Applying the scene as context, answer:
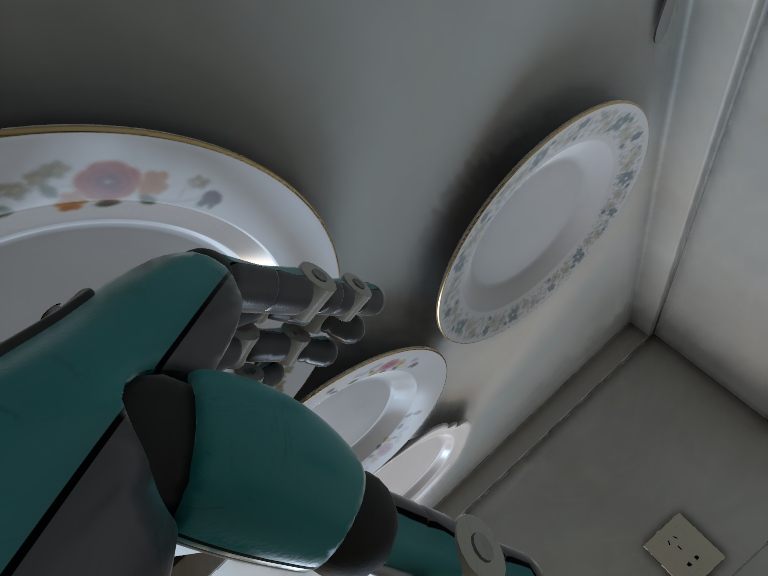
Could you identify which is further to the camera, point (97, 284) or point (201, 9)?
point (97, 284)

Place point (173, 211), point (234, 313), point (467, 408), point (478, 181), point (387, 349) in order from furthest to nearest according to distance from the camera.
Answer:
1. point (467, 408)
2. point (387, 349)
3. point (478, 181)
4. point (173, 211)
5. point (234, 313)

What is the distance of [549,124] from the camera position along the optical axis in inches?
13.33

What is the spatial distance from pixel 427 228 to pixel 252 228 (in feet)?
0.483

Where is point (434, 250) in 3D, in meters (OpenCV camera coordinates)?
(0.037, -0.027, 0.353)

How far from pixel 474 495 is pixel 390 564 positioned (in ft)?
3.276

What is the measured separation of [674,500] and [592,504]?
0.137 meters

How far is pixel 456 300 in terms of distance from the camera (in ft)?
1.239

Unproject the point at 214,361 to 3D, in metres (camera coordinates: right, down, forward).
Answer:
(-0.024, 0.010, 0.069)

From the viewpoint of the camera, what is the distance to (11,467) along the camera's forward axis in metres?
0.041

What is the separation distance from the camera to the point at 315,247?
23.8 centimetres

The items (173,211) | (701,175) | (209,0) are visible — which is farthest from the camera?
(701,175)

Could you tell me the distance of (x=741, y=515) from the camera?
0.818 meters

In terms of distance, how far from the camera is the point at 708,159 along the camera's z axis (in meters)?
0.458

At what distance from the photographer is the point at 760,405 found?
2.709 feet

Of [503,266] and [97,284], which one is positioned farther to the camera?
[503,266]

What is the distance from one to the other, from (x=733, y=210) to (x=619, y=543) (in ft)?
2.147

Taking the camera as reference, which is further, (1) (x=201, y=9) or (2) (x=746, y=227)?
(2) (x=746, y=227)

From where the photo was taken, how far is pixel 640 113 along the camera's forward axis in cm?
35.2

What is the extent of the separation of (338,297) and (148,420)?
0.068 m

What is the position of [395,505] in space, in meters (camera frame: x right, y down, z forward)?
(0.002, 0.032, 0.071)

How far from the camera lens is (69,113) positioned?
0.160 meters

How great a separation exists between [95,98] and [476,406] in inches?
24.65
